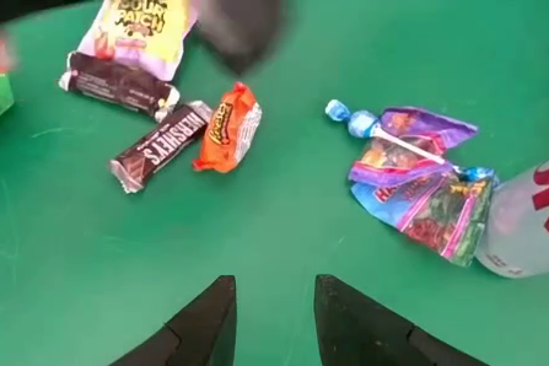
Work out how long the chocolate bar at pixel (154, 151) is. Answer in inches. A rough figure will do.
approx. 3 inches

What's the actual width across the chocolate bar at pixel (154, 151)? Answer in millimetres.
approx. 26 millimetres

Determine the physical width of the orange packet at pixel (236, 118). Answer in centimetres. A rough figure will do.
approx. 3 centimetres

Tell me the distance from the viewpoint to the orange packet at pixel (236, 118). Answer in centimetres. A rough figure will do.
approx. 29 centimetres

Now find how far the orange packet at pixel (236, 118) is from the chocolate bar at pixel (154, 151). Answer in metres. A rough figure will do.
approx. 0.06 metres

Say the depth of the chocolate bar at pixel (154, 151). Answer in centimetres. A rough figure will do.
approx. 28 centimetres

